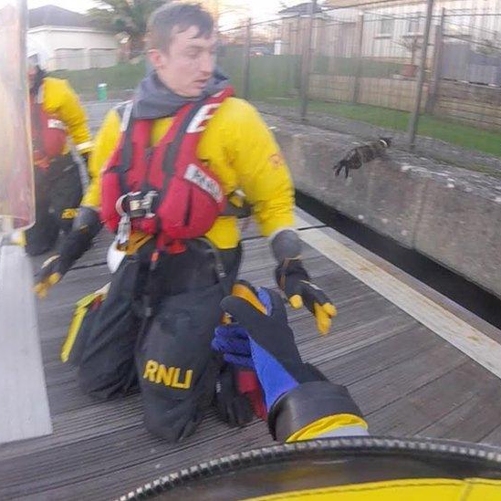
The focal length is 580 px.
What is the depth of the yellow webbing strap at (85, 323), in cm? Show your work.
Edges: (109, 282), (71, 365)
Actual size ≈ 43.4 cm
Apparent size = √((109 − 71)² + (365 − 282)²) = 91 px
Distance = focal length × actual size ÷ apparent size = 580 × 43.4 ÷ 91 = 276.6 cm
